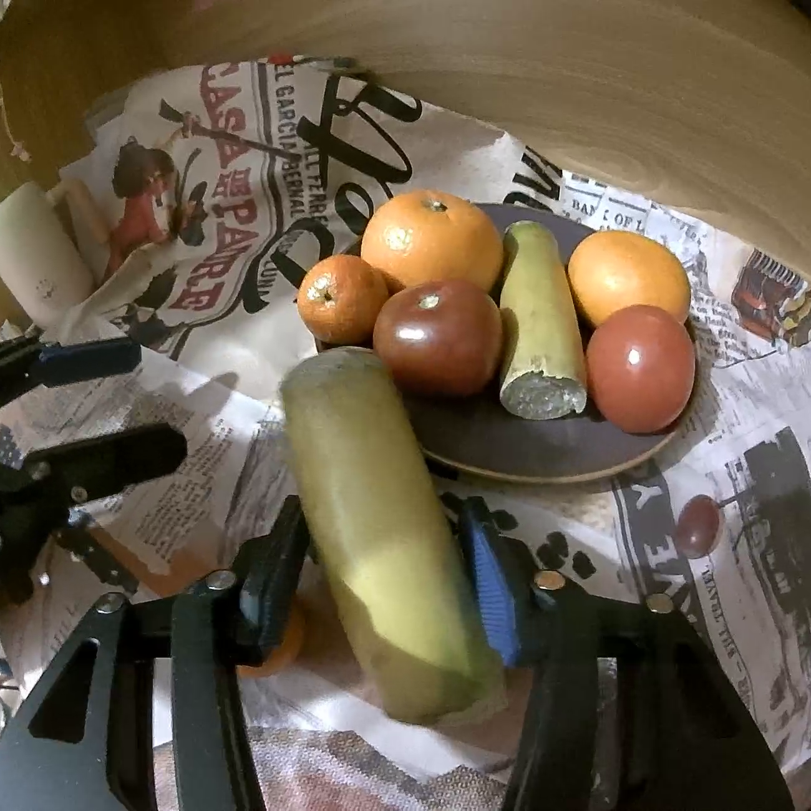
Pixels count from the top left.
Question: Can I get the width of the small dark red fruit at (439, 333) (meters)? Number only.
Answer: 0.045

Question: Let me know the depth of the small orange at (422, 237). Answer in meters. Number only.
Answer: 0.146

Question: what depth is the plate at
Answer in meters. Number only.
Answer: 0.137

